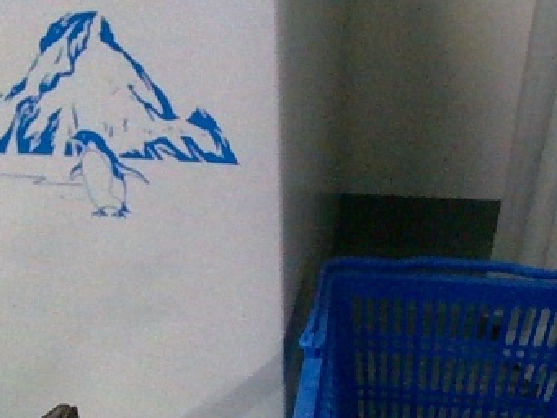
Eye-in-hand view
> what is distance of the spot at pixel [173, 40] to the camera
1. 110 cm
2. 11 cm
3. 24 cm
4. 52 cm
4. 52 cm
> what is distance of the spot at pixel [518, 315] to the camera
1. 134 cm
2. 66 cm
2. 66 cm
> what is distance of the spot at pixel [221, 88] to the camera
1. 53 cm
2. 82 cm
1. 53 cm
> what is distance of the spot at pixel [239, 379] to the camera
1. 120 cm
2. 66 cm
2. 66 cm
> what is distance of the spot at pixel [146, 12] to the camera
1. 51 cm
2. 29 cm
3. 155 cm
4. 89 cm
1. 51 cm
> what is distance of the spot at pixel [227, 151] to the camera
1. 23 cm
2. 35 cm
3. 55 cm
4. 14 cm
3. 55 cm
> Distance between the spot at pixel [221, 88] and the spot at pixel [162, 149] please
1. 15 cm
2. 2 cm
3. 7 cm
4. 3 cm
3. 7 cm
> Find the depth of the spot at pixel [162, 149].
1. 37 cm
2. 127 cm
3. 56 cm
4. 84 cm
3. 56 cm
